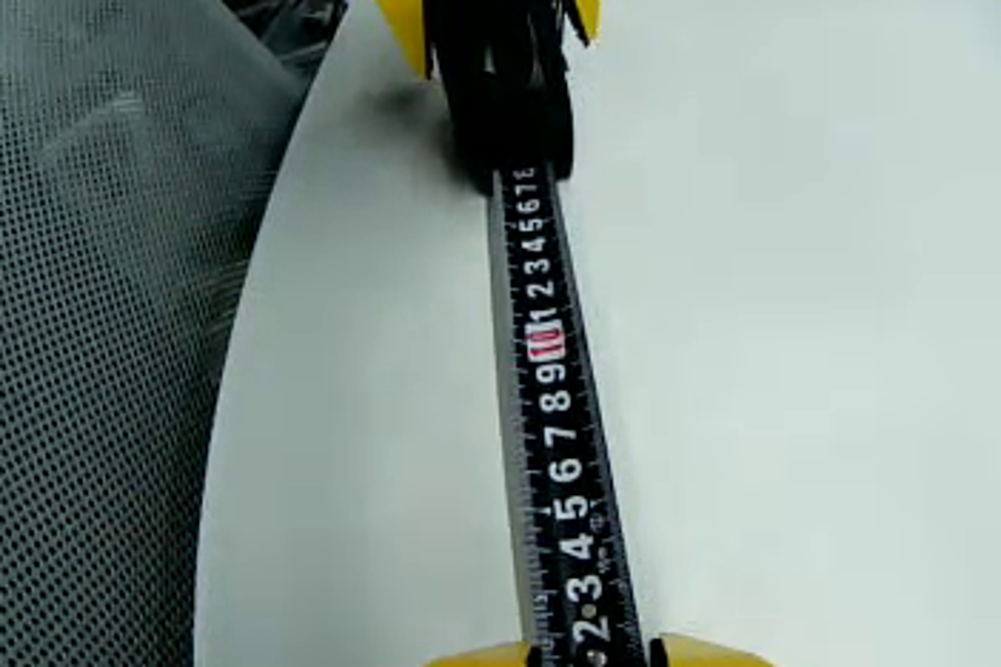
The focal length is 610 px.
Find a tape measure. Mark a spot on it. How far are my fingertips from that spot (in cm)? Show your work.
Where the fingertips would meet: pixel (596, 639), depth ≈ 12.5 cm
Tape measure: pixel (566, 514), depth ≈ 14.4 cm
Forward = object depth − fingertip depth = 14.4 − 12.5 = 1.9 cm
Right of the fingertips ≈ -0.7 cm
Down from the fingertips ≈ -2.5 cm
Distance = √(forward² + right² + down²) = √(1.9² + (-0.7)² + (-2.5)²) = 3.2 cm
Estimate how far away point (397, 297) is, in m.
0.200
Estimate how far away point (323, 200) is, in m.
0.238
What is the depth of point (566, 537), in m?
0.141
